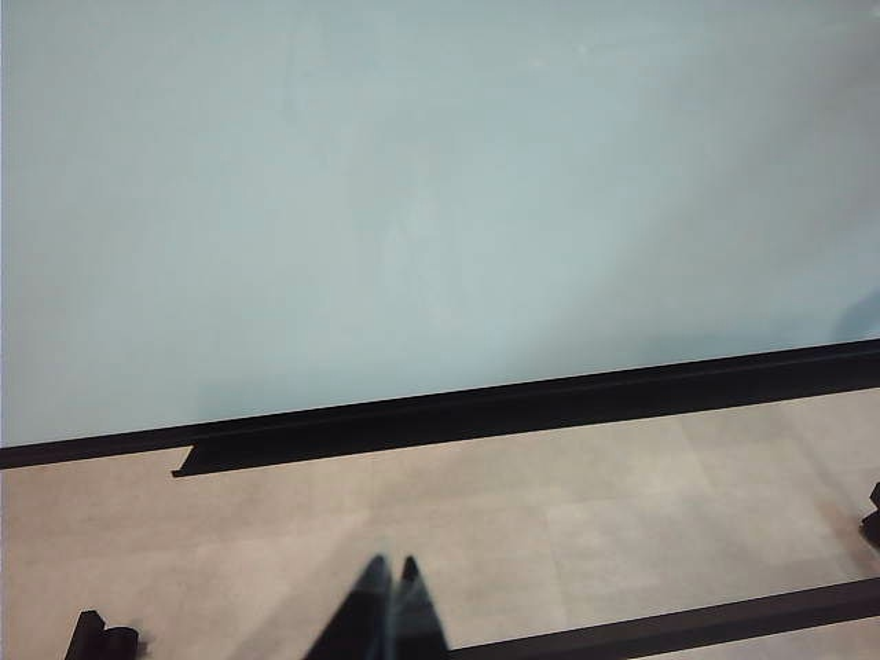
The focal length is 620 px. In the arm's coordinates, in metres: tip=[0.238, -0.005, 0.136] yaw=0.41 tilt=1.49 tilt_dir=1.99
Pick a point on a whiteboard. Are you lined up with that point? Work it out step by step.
Whiteboard: pixel (277, 206)
Going straight down, the gripper lands: below the image
Error right in the image ≈ -0.131 m
Error up in the image ≈ 0.371 m
Image right, in the arm's axes = (cos(yaw), sin(yaw)) = (cos(0.41), sin(0.41)) = (0.917, 0.399)
Image up, in the arm's axes = (-sin(yaw), cos(yaw)) = (-0.399, 0.917)
Move = error right × image right + error up × image up = -0.131 × (0.917, 0.399) + 0.371 × (-0.399, 0.917) = (-0.268, 0.288) m
Goal = tip + move = (0.238, -0.005) + (-0.268, 0.288) = (-0.030, 0.283) m
Length of the move = √((-0.268)² + 0.288²) = 0.393 m
Lined up (within 0.02 m)? 0.393 ≥ 0.02, so no
